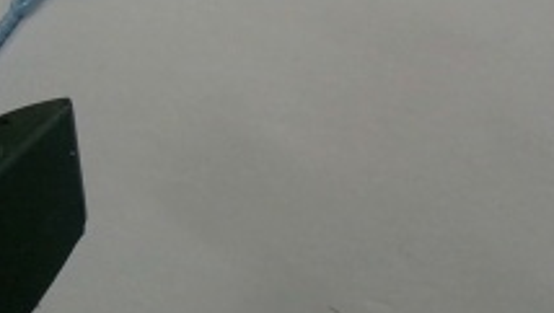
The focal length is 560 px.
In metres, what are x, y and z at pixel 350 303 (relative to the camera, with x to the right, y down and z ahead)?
(0.024, 0.046, 0.184)

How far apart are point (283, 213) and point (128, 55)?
0.10 metres

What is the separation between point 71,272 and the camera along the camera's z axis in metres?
0.20

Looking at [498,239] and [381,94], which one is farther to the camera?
[381,94]

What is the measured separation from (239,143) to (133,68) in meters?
0.06

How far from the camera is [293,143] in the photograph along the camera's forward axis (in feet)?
0.70

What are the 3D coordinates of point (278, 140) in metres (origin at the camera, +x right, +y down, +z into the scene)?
(0.001, -0.006, 0.213)

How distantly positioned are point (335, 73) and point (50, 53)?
12.5cm

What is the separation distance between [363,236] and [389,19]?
0.10 m

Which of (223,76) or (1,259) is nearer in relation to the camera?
(1,259)

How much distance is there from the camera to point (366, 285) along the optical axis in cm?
18.6

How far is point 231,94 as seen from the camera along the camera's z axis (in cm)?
22.6

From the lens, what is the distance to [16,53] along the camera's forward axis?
24.8cm

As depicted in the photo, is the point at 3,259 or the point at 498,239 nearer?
the point at 3,259

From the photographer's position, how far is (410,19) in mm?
233

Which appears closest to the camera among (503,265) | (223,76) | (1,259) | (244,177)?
(1,259)

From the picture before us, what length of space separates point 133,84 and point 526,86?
0.16 meters

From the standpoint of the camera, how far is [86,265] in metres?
0.20

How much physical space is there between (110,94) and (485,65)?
0.15 metres

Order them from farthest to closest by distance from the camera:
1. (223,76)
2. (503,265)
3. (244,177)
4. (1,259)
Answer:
(223,76) > (244,177) > (503,265) > (1,259)

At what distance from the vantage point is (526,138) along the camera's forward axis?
7.96 inches

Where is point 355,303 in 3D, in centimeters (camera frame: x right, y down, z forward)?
(2.5, 4.6, 18.3)

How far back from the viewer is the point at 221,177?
20.9 cm
